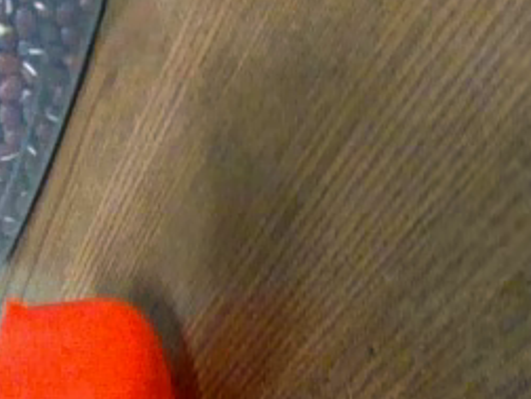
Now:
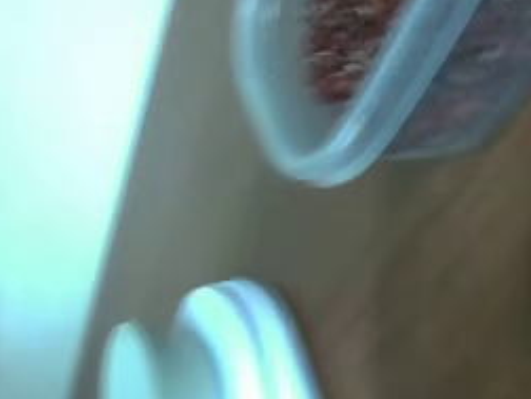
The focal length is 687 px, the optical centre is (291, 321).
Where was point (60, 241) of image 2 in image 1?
out of view
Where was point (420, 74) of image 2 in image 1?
out of view
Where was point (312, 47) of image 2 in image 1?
out of view
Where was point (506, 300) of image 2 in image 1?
out of view
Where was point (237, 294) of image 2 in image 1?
out of view
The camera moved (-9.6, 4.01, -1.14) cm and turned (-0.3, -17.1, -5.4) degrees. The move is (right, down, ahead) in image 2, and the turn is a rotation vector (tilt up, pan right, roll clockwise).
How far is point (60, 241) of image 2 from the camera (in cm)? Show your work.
Match in image 1: out of view, so can't triangulate
Estimated depth ≈ 79.9 cm
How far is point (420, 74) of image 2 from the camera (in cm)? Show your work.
Match in image 1: out of view, so can't triangulate
Estimated depth ≈ 20.1 cm
